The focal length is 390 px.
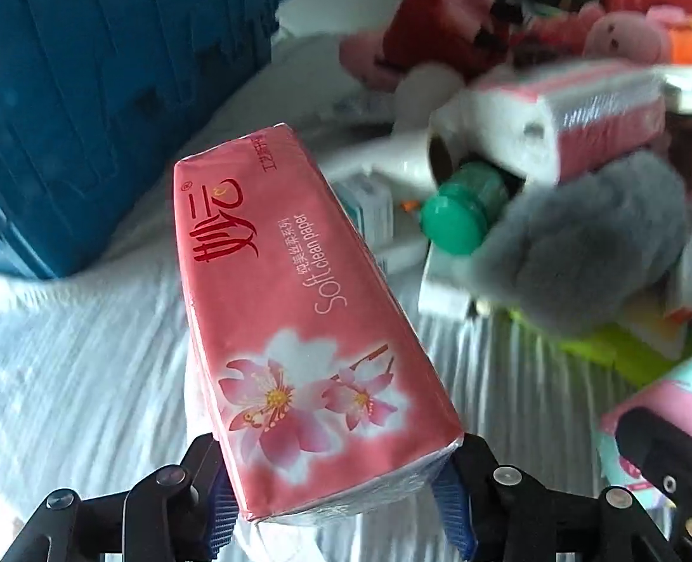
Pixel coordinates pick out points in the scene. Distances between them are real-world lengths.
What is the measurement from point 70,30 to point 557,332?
349mm

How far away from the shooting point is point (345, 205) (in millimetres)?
222

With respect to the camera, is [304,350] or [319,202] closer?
[304,350]

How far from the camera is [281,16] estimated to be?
2.328 ft

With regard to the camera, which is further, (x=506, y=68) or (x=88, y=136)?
(x=506, y=68)

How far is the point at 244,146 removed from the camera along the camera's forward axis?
0.118 m

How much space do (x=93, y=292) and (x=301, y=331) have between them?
277mm

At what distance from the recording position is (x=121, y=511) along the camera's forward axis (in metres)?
0.063

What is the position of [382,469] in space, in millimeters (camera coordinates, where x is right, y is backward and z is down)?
(7, -68, 35)

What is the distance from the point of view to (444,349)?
0.725 feet

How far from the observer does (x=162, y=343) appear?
23.9cm

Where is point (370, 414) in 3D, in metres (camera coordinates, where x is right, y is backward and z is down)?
(0.005, -0.072, 0.026)

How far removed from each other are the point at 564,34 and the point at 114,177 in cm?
45.0

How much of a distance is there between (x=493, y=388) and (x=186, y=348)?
0.189 meters

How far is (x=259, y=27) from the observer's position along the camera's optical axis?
424 millimetres

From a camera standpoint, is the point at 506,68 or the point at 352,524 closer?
the point at 352,524

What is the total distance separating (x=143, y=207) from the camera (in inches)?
13.39

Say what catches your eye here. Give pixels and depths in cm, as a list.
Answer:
- white striped cloth (63, 373): 22.7 cm
- green-capped bottle (456, 214): 20.5 cm
- blue plastic crate (63, 75): 17.9 cm
- grey furry toy (589, 246): 16.6 cm
- long pink soft-paper tissue pack (297, 309): 8.4 cm
